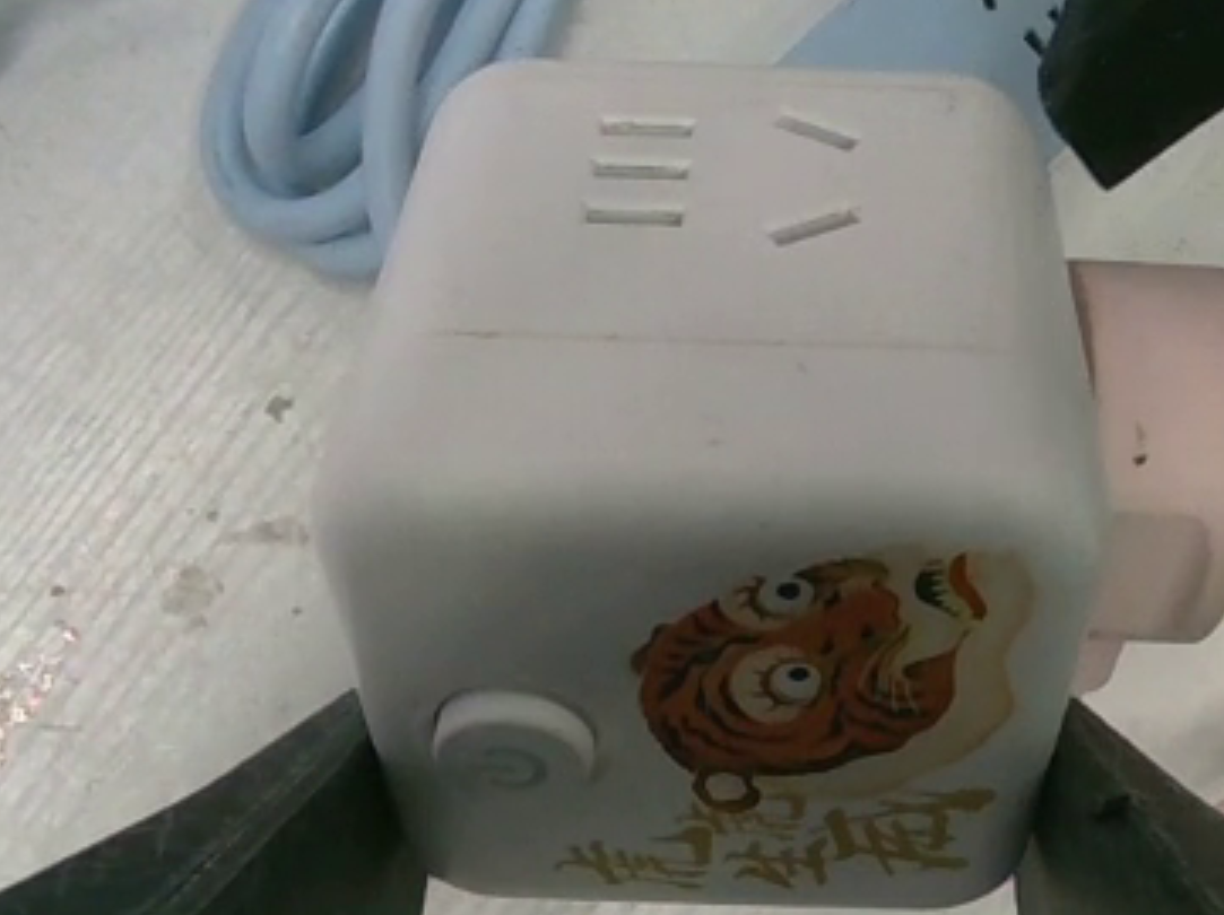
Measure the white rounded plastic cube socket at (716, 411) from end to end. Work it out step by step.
Physical span ≈ 7.1 cm
Opposite edges: (702, 901), (726, 71)
Span in pixels = sqrt((726 - 702)^2 + (901 - 71)^2) = 830 px
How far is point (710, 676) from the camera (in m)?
0.11
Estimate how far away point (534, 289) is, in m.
0.11
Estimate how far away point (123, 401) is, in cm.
23.6
